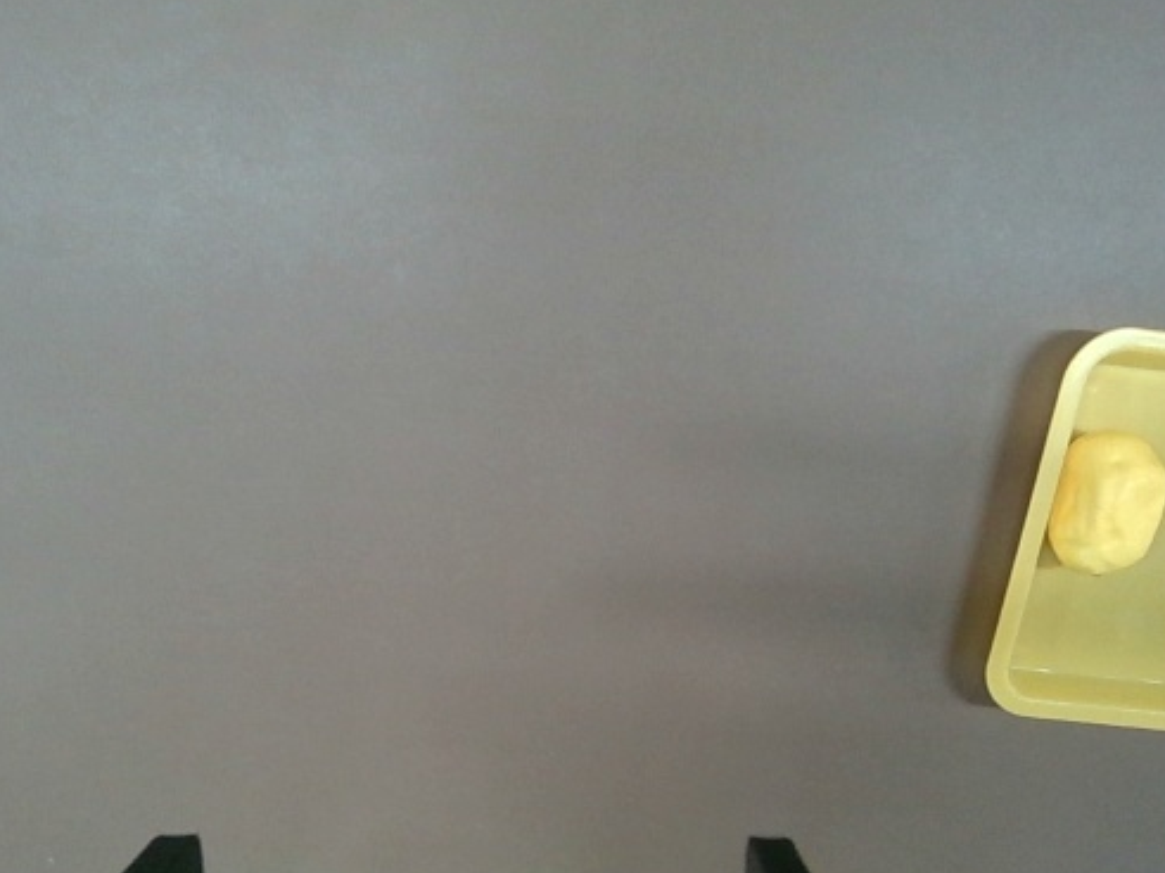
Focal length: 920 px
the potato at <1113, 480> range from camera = 56 centimetres.
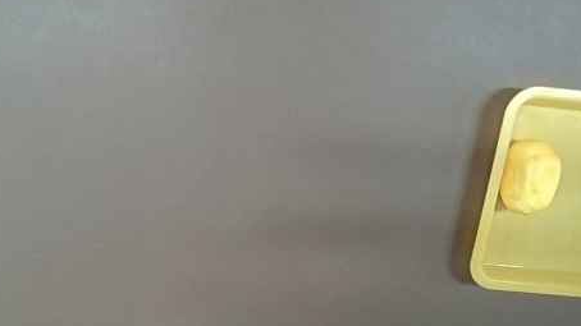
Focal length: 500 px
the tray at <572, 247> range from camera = 66 centimetres.
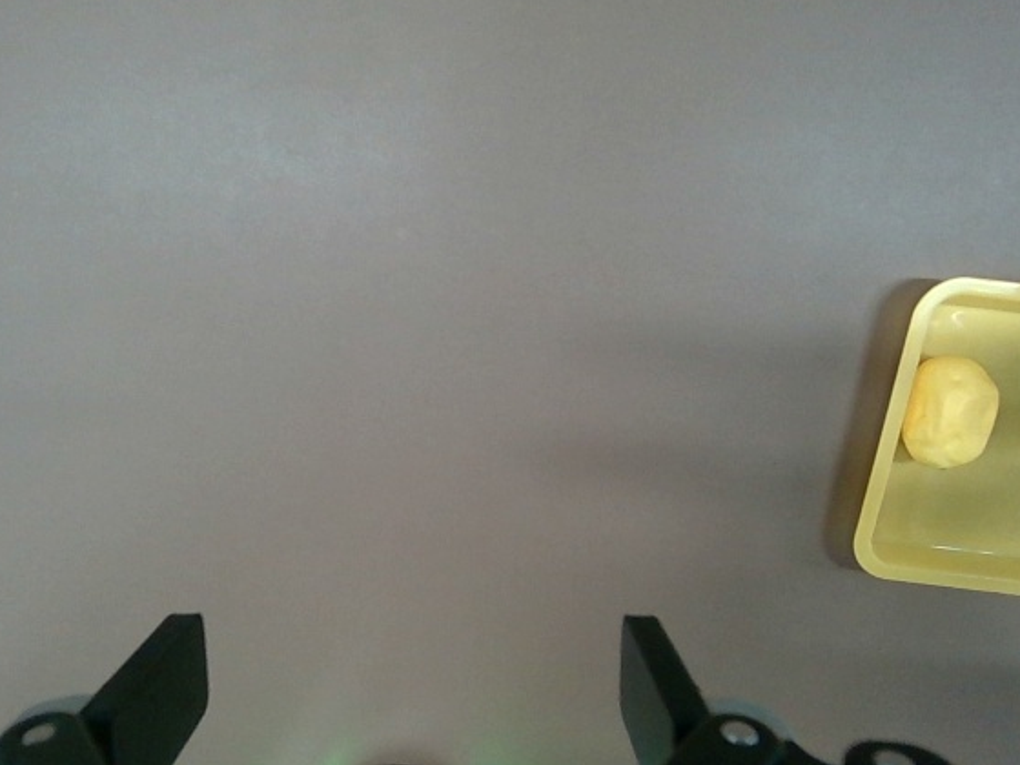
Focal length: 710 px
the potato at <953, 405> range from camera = 55 centimetres.
